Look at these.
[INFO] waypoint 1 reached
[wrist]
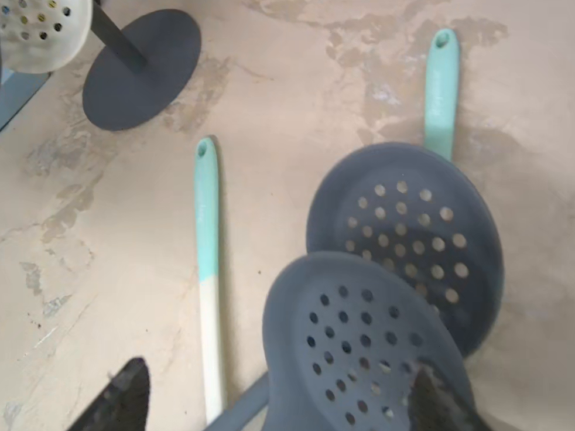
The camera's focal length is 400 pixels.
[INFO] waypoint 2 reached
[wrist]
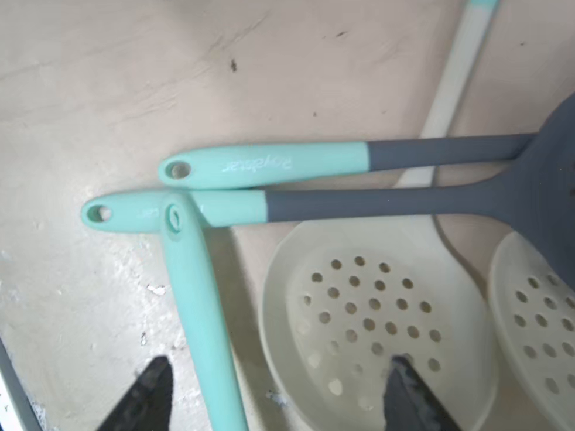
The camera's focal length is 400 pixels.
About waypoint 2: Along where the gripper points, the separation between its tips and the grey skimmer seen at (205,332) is 6.7cm.
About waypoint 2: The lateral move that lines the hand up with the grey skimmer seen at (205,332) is 3.5cm left.
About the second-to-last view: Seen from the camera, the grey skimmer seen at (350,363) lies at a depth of 18.5cm.
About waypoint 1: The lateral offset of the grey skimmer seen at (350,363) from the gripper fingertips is 3.2cm right.
